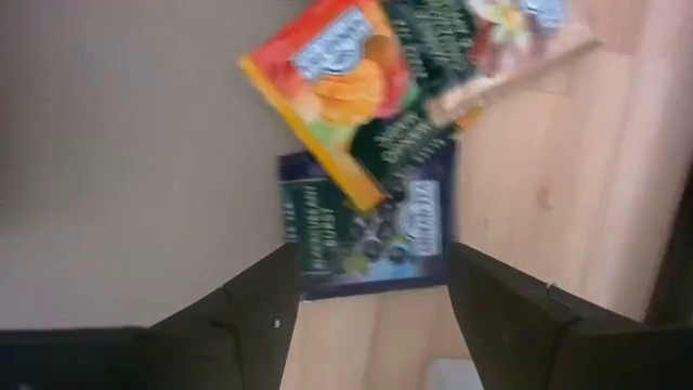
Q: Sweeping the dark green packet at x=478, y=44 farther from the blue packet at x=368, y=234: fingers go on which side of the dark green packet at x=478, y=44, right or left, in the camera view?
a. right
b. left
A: b
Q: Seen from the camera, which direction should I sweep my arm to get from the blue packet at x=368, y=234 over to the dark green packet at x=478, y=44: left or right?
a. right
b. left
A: a
